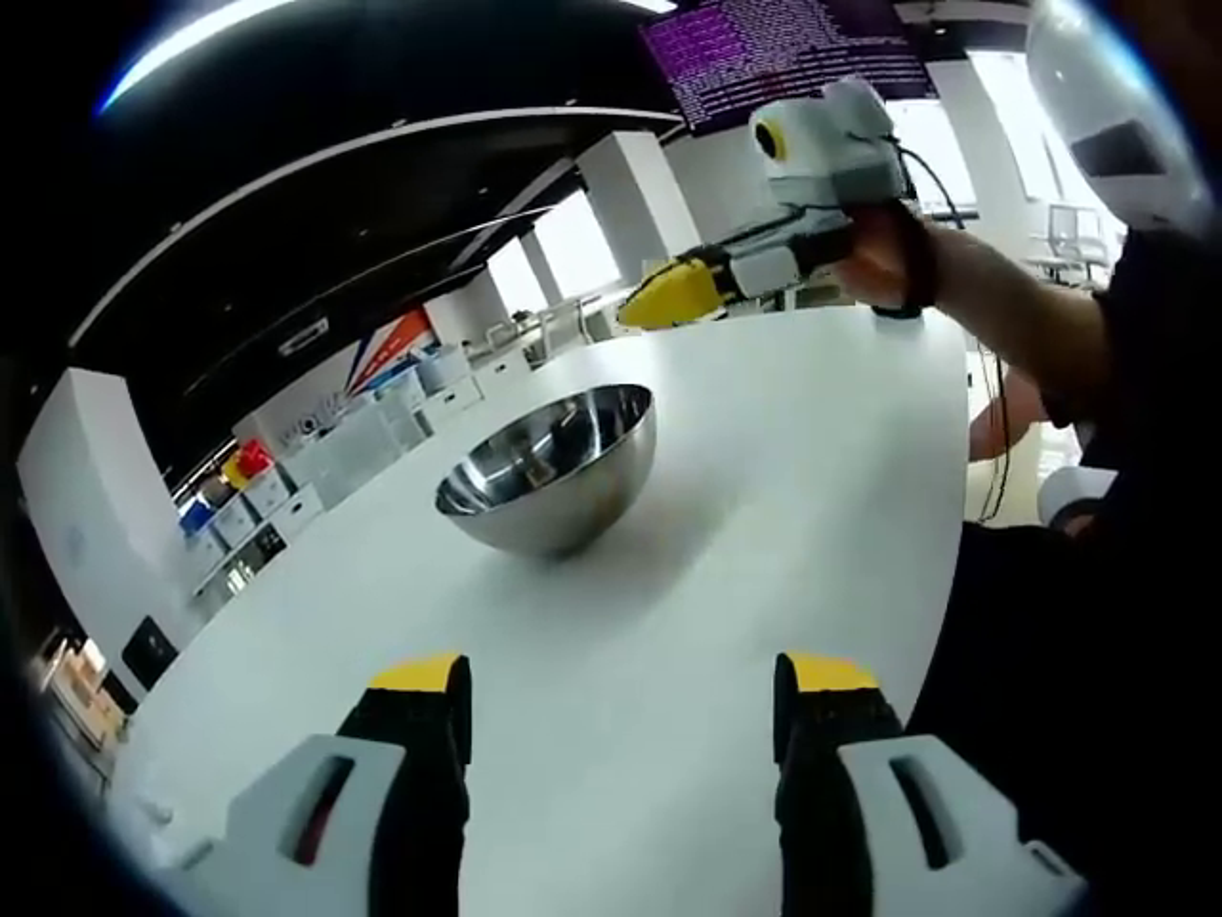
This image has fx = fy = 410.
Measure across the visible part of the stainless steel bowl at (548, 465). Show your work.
Real span ≈ 16.3 cm
Edge pixels: (469, 536), (656, 411)
Span in the image = √((656 − 469)² + (536 − 411)²) = 225 px
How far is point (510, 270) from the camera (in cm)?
584.8
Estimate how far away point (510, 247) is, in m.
5.63
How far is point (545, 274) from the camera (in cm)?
565.3
